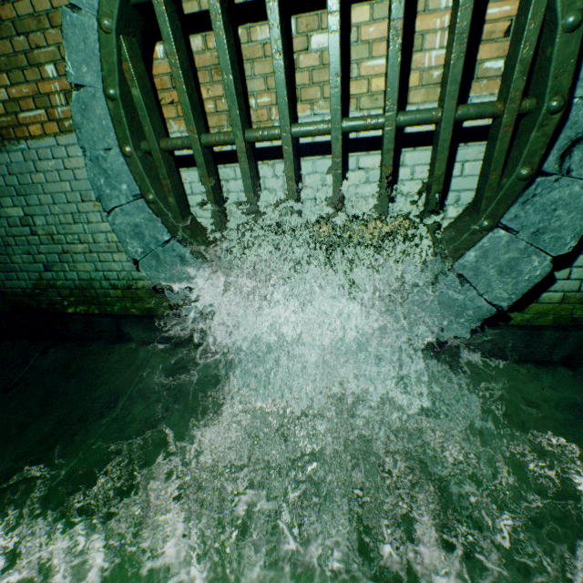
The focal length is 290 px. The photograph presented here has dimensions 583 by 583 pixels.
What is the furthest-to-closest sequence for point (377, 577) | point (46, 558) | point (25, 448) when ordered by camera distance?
point (25, 448) → point (46, 558) → point (377, 577)

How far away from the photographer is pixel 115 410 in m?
2.38

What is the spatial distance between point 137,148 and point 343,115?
55.8 inches

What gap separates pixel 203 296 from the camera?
7.80 feet

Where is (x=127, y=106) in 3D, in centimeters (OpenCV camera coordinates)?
(-103, -117, 183)

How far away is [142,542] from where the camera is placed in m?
1.63

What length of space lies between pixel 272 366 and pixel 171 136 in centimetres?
201

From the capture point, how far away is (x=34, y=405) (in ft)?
8.21

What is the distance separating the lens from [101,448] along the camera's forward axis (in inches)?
81.9

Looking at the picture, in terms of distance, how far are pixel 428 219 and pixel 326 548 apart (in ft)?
6.33

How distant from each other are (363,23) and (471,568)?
9.75 feet

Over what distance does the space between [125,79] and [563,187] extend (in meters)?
2.65

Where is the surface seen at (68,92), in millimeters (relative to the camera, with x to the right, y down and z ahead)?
(-1753, -1567, 2295)

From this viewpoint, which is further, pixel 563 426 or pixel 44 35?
pixel 44 35

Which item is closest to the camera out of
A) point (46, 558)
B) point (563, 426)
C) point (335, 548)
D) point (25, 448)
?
point (335, 548)

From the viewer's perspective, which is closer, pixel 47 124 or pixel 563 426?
pixel 563 426

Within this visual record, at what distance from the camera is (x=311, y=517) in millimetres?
1570

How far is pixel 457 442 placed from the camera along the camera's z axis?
1.87m

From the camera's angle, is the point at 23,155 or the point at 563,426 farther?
the point at 23,155

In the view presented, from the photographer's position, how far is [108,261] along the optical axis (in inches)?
110

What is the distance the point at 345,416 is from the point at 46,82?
345cm

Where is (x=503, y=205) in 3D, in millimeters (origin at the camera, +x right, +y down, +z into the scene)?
(1250, -508, 1721)

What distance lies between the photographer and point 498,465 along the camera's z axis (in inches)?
68.2
